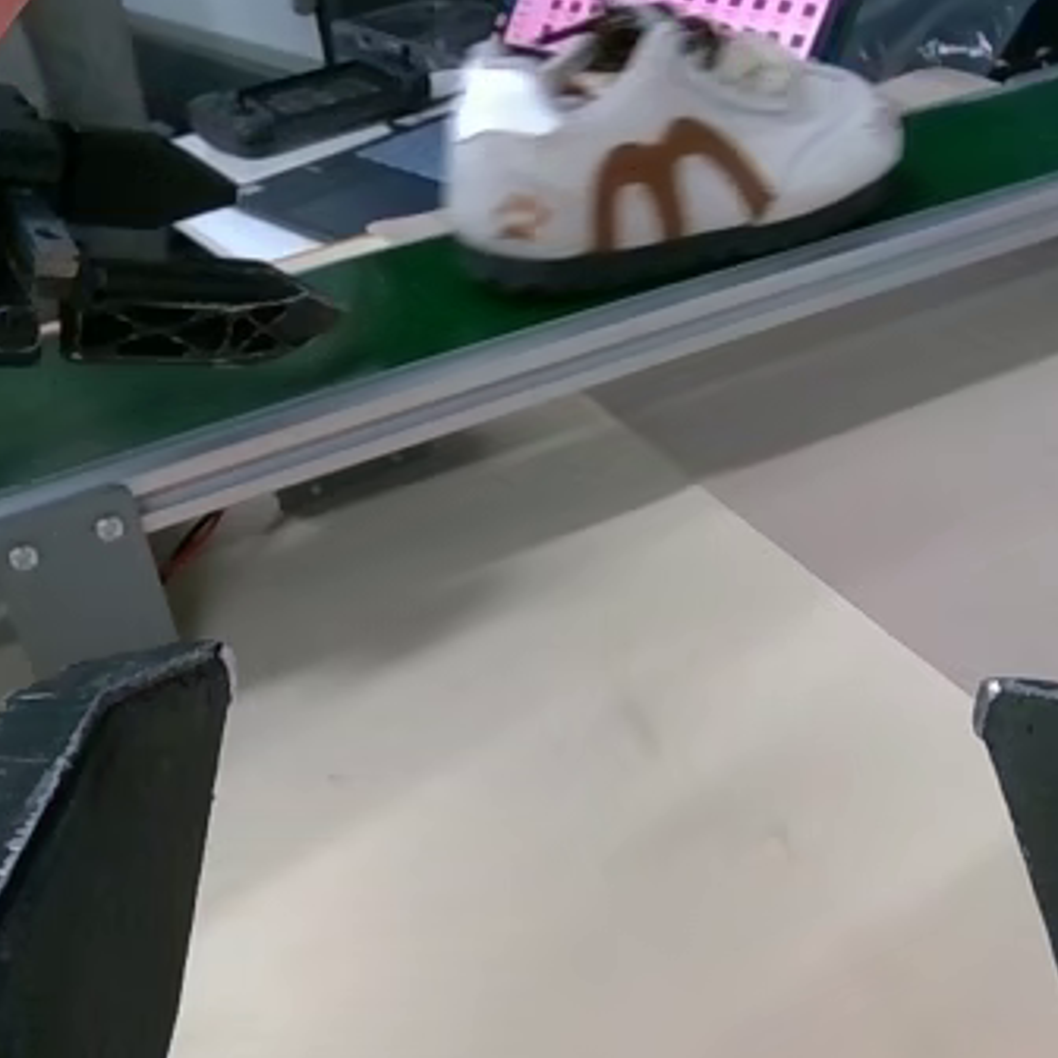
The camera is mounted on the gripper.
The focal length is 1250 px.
1. How long is the shoe @ (665, 149), as best you can tell? Measure in centimetres. Number only.
14.0
2. Camera distance of the dark sole @ (694, 256)? Measure in centimetres. Number only.
39.0
3. How far should the jaws open to grab the shoe @ (665, 149)? Measure in centimetres. Number only.
7.7
4. Using depth, how far is the shoe @ (665, 149) from the dark sole @ (694, 256)? Measure in centimetres. Number only.
3.6
